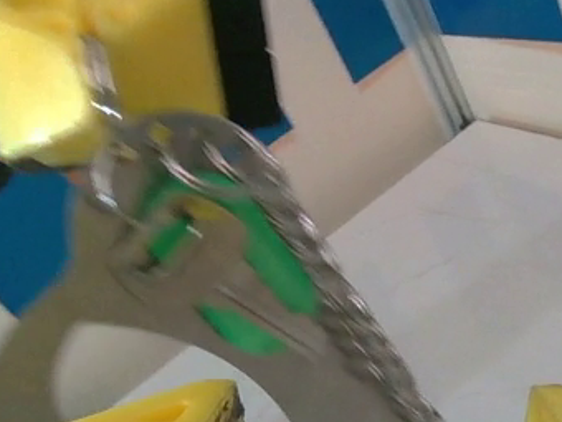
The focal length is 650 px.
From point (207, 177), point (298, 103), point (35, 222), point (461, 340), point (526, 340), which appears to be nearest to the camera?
point (207, 177)

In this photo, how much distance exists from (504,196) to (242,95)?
1.985 feet

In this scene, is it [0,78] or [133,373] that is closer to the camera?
[0,78]

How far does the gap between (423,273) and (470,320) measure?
10.3 cm

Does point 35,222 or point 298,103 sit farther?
point 298,103

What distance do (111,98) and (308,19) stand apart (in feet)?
2.542

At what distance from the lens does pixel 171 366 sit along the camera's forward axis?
822mm

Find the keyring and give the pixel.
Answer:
(65, 331)

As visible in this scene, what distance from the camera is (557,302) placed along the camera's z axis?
575 mm

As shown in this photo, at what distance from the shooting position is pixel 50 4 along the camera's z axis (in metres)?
0.143

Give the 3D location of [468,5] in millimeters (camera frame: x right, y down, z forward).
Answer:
(242, -266, 806)

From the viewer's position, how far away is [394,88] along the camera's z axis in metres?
0.938

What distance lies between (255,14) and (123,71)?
3.43 inches

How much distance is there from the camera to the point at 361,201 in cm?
96.6

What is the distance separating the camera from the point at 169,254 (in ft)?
0.439

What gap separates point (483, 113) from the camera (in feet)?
3.073

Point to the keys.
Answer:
(362, 361)

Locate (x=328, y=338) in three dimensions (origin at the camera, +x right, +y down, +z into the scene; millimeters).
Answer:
(11, 28, 144)

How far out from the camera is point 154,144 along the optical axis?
4.97 inches
